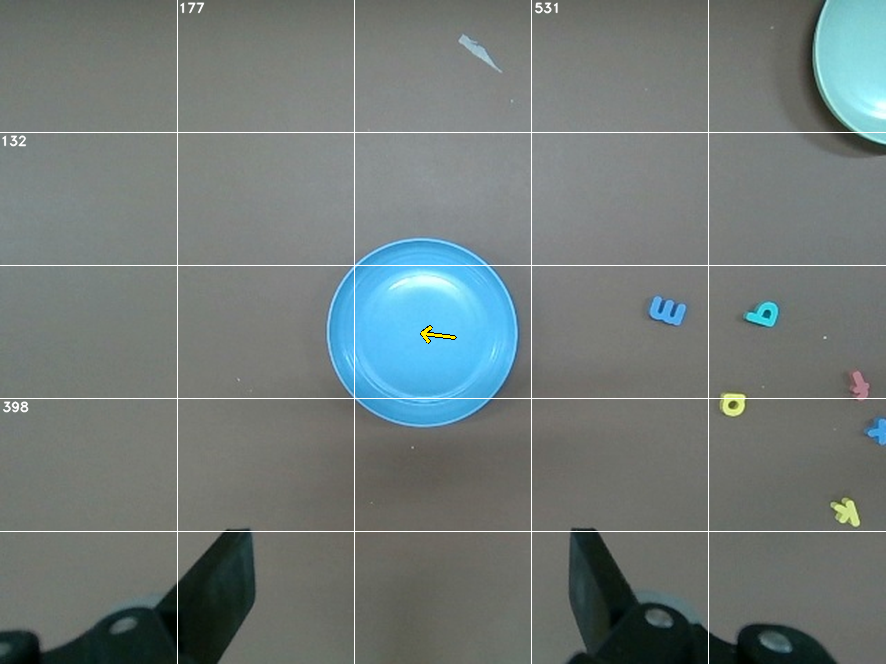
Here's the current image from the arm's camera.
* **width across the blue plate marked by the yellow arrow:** 7.8 inches
